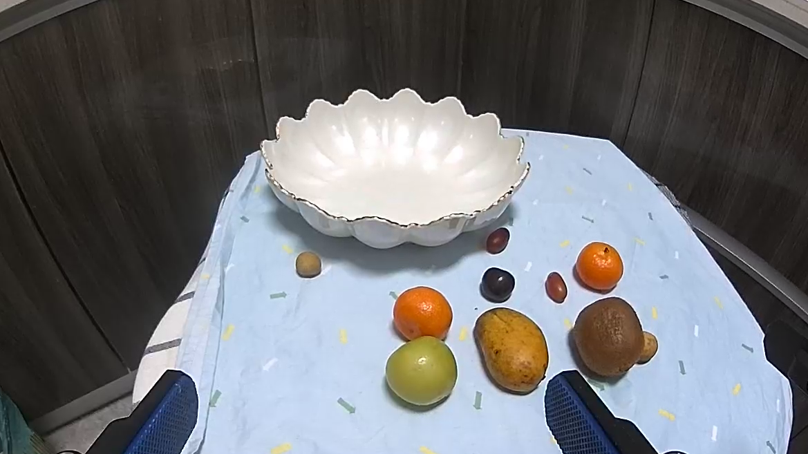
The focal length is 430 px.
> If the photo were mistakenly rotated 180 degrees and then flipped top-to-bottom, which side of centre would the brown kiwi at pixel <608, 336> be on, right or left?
left
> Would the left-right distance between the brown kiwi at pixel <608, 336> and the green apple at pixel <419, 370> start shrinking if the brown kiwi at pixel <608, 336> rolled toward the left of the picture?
yes
